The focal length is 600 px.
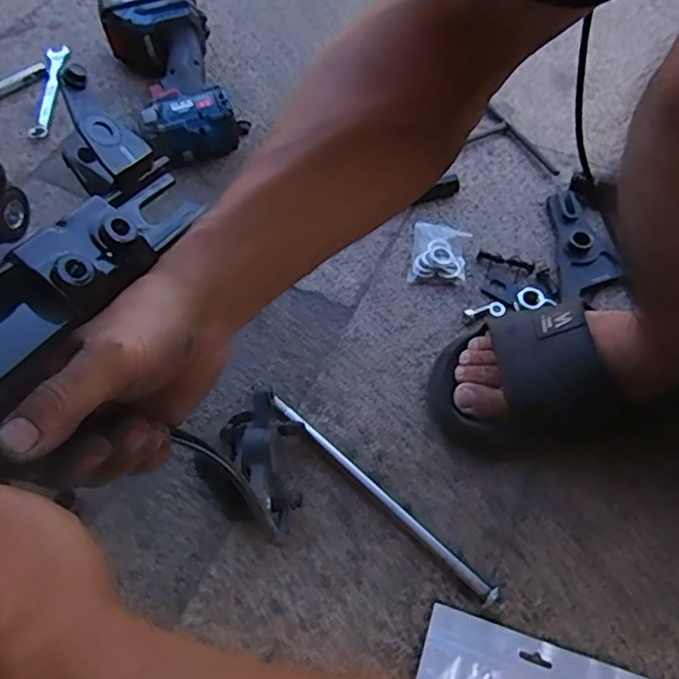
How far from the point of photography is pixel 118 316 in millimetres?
273

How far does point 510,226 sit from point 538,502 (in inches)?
11.40

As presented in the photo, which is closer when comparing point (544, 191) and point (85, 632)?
point (85, 632)

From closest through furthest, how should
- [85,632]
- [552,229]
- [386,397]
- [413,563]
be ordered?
1. [85,632]
2. [413,563]
3. [386,397]
4. [552,229]

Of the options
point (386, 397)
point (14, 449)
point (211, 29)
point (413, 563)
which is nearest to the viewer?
point (14, 449)

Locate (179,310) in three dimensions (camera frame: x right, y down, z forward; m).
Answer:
(-0.076, -0.014, 0.283)

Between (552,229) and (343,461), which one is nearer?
(343,461)

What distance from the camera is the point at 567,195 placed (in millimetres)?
627

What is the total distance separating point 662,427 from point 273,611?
0.355 meters

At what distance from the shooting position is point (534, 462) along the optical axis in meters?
0.501

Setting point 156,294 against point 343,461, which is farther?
point 343,461

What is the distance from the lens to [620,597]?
1.487ft

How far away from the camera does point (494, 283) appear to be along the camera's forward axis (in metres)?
0.590

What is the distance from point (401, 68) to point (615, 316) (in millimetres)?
321

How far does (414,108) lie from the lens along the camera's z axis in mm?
311

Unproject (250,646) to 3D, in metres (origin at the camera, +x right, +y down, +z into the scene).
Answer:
(-0.064, 0.222, 0.432)

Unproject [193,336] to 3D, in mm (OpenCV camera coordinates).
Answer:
(-71, -1, 291)

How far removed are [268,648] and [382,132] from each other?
0.360 m

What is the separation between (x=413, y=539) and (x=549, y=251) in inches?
12.72

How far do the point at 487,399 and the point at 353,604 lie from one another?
19.3cm

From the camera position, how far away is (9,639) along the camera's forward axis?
18.0 centimetres

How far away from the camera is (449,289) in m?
0.590

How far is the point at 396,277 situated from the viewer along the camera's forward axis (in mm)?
594
